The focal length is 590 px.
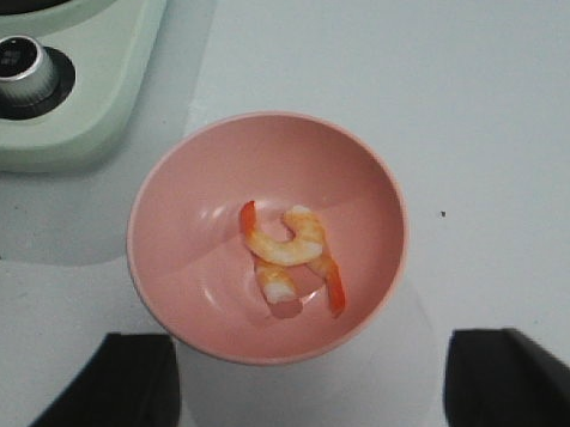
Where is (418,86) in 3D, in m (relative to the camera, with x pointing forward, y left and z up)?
(0.397, -0.090, 0.086)

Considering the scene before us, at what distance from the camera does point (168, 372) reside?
0.328 ft

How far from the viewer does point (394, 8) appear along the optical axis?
1.413 feet

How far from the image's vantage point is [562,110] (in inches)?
15.13

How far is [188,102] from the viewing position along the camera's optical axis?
395 millimetres

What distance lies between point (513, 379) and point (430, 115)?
314 mm

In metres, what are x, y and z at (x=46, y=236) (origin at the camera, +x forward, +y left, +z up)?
(0.352, 0.140, -0.013)

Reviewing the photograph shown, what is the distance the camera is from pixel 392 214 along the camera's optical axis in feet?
0.964

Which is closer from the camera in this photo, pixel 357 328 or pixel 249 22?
pixel 357 328

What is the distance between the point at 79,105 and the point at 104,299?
0.107 meters

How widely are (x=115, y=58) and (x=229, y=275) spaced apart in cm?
13.9

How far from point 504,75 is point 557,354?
0.190m

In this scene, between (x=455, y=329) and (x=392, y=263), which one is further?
(x=455, y=329)

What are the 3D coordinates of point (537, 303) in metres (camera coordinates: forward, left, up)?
(0.323, -0.139, -0.049)

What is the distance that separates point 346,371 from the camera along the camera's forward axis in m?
0.309

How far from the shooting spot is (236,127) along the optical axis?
316 mm

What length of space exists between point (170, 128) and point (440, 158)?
17.4 centimetres

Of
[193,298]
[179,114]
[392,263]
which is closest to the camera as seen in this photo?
[392,263]

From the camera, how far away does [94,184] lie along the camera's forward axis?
0.367 m

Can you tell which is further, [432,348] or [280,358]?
[432,348]

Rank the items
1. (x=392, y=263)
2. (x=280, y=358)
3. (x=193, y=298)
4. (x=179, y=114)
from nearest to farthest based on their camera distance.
1. (x=280, y=358)
2. (x=392, y=263)
3. (x=193, y=298)
4. (x=179, y=114)

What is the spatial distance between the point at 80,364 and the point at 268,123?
16.2 centimetres

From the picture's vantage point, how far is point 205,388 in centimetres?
30.8
